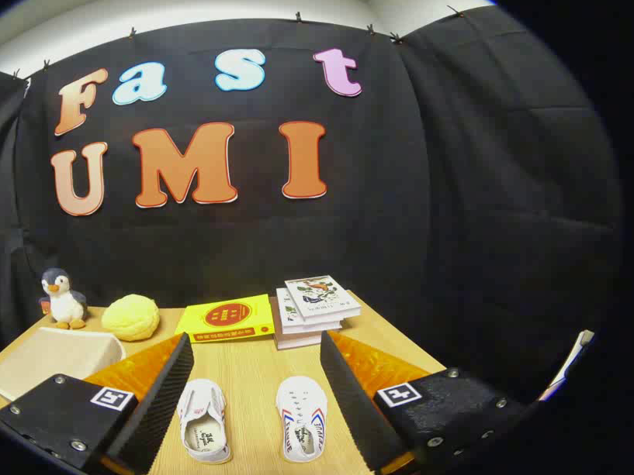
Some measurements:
Which lies at the greater depth: the surface at (386, 363) or the surface at (313, 160)?
Answer: surface at (313, 160)
Which is the closer of the two, the surface at (226, 404) or the surface at (76, 268)?
Answer: surface at (226, 404)
Can you estimate how far the surface at (76, 268) is from the surface at (313, 160) (cm)? Just the number.
Answer: 107.4
Determine whether the surface at (313, 121) or the surface at (401, 291) is closer to the camera.
Answer: surface at (313, 121)
For this image, determine the depth of the surface at (349, 123). (in cm) Just the number.
Answer: 85.7
What is the direct line distance between the surface at (349, 123) and the surface at (401, 291) (cm)? Just the number.
Answer: 79.4
